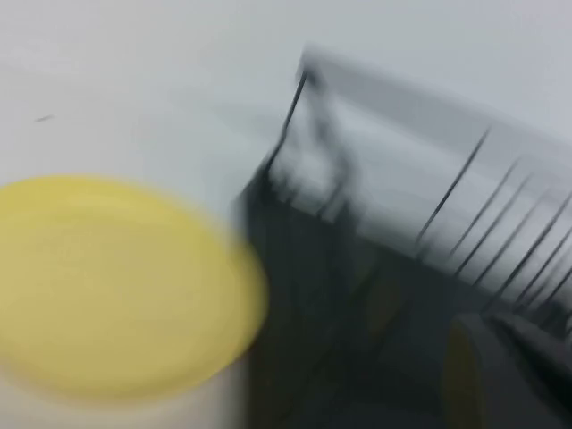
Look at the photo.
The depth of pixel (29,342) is 30.3 centimeters.
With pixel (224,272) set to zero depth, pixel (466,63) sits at 14.1 centimeters.
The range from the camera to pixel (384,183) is 63.5 centimeters.
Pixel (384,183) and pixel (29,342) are 43.6 centimeters apart.
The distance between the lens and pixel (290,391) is 34.3 centimeters.
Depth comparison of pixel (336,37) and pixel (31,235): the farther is pixel (336,37).
